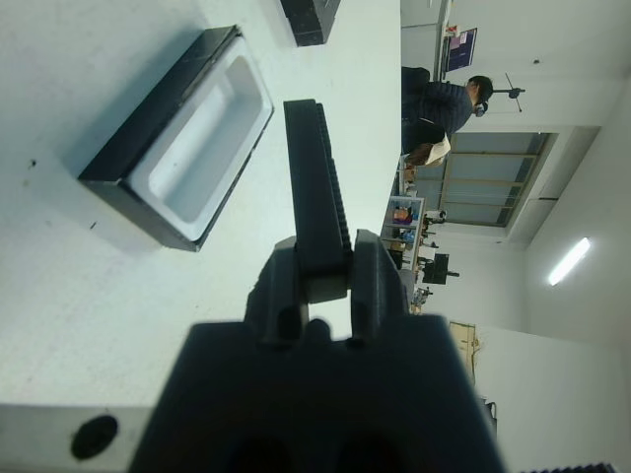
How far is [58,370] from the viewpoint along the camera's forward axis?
0.369ft

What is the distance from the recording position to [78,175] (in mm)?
111

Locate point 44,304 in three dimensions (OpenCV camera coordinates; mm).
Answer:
(-104, 19, 106)

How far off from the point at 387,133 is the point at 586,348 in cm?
461.4

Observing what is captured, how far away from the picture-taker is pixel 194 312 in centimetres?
18.1

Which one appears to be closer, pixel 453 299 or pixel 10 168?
pixel 10 168

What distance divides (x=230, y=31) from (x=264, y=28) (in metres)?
0.078

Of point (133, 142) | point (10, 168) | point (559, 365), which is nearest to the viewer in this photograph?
point (10, 168)

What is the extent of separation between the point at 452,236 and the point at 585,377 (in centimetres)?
305.2

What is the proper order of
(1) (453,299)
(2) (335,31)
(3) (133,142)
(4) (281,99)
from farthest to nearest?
(1) (453,299) → (2) (335,31) → (4) (281,99) → (3) (133,142)

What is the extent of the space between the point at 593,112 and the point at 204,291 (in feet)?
18.055

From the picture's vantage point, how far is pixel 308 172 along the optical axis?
0.393 feet

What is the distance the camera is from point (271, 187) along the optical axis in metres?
0.247

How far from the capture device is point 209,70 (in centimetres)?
13.7

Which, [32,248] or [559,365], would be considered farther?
[559,365]

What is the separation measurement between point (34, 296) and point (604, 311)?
16.336ft

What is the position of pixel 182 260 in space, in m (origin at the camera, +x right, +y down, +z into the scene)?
(-0.081, 0.004, 0.166)

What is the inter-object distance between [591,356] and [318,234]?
5.046 metres

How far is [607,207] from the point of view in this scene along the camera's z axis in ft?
12.069

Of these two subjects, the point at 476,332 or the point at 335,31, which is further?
the point at 476,332

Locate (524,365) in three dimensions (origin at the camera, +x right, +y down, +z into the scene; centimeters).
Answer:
(252.9, 143.2, 370.8)

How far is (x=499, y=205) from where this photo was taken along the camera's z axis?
548.5 centimetres

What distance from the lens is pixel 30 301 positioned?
0.101 metres
